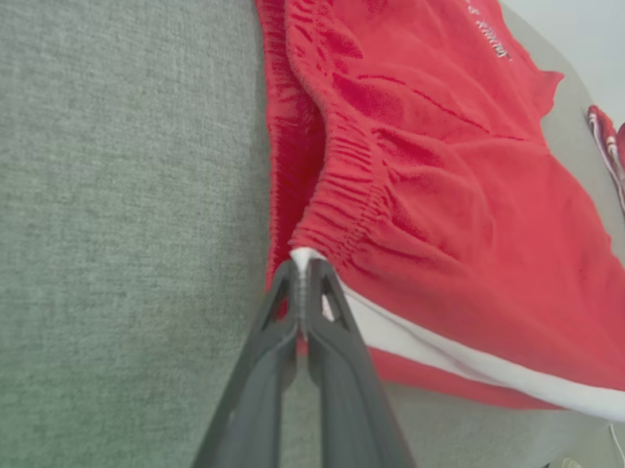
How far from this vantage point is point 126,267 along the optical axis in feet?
0.35

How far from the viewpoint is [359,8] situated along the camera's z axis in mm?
198

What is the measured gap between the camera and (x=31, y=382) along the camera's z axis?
0.09 metres

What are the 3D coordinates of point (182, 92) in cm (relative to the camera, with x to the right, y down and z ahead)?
(-4.4, -4.8, 13.2)

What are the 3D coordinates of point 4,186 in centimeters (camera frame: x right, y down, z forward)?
(-7.8, -1.2, 9.4)

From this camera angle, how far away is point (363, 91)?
173mm

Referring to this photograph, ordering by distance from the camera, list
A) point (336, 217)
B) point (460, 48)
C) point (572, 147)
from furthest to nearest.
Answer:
1. point (572, 147)
2. point (460, 48)
3. point (336, 217)

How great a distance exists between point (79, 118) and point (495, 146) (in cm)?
20.7

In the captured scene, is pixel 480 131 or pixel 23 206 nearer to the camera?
pixel 23 206

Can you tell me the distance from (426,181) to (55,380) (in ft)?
0.49

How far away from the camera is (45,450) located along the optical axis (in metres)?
0.09

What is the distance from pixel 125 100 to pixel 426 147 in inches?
4.78

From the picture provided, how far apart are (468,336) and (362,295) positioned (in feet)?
0.19

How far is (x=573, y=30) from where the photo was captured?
0.77 m

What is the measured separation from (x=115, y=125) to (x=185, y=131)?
0.02 m

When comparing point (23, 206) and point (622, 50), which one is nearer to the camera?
point (23, 206)

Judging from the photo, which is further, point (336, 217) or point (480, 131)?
point (480, 131)

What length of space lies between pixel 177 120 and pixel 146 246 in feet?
0.15

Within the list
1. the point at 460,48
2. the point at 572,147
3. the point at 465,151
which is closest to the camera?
the point at 465,151

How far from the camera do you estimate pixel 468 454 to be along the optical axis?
173 mm

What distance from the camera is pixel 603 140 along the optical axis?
0.45 m

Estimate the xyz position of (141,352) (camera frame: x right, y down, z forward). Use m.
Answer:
(-0.048, 0.033, 0.104)

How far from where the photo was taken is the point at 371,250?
14.1 cm
